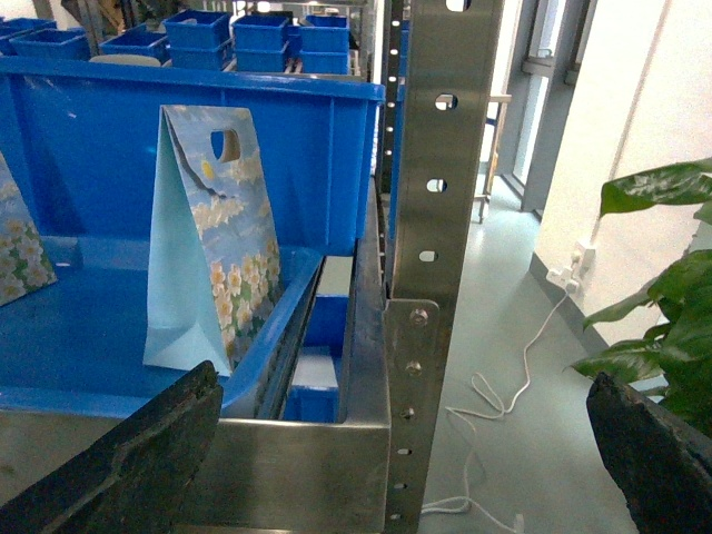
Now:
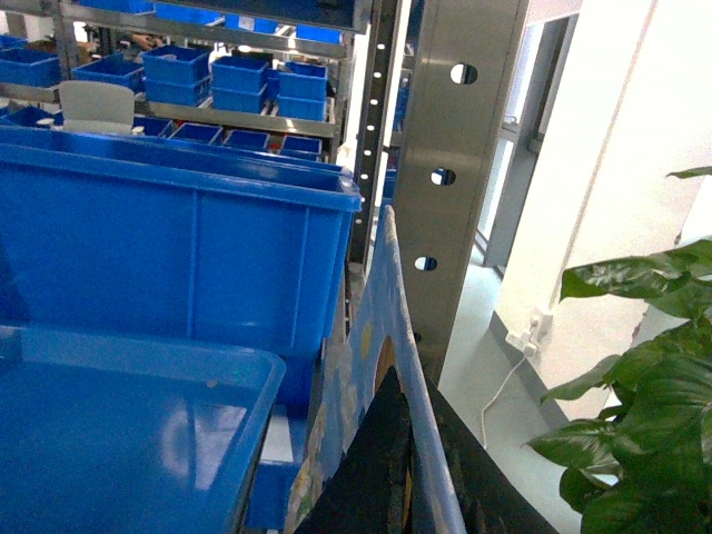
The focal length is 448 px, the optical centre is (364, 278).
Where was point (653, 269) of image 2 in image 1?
[701, 173]
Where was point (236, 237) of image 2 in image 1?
[265, 135]
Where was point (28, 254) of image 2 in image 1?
[78, 167]
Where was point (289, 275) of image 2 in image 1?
[319, 170]
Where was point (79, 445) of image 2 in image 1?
[140, 322]
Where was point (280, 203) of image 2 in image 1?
[305, 96]
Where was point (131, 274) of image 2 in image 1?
hidden
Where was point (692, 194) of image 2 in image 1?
out of view
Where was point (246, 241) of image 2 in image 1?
[275, 139]
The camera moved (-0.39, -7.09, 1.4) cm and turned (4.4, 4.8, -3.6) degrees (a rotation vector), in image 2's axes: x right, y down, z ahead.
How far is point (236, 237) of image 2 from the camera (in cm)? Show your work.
Same point in image 1: (265, 135)
Lens distortion: small
Without the rotation = (265, 135) rotated by (-4.4, -4.8, 3.6) degrees = (236, 162)
Shift in y = 162 − 237 = -75 px
Pixels from centre = 162 − 278 = -116 px
Depth = (focal length × move down − pixels from centre × move ahead) ÷ shift = (448 × (-7.09) − (-116) × 1.4) ÷ (-75) = (-3176.32 − (-162.4)) ÷ (-75) = -3013.92 ÷ (-75) = 40.2 cm
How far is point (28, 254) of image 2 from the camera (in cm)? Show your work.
Same point in image 1: (78, 167)
Lens distortion: small
Without the rotation = (78, 167) rotated by (-4.4, -4.8, 3.6) degrees = (35, 178)
Shift in y = 178 − 254 = -76 px
Pixels from centre = 178 − 278 = -100 px
Depth = (focal length × move down − pixels from centre × move ahead) ÷ shift = (448 × (-7.09) − (-100) × 1.4) ÷ (-76) = (-3176.32 − (-140)) ÷ (-76) = -3036.32 ÷ (-76) = 40.0 cm
